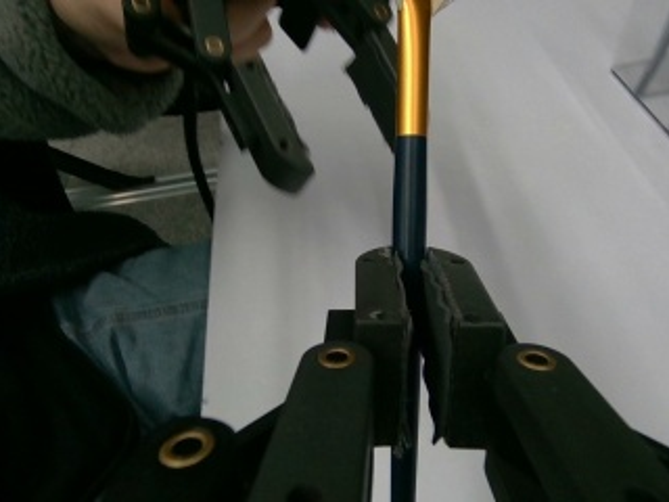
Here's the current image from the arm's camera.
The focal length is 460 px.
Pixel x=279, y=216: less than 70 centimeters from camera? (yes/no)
Yes.
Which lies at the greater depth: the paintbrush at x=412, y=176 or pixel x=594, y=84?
Pixel x=594, y=84.
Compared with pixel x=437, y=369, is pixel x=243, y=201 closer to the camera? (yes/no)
No.
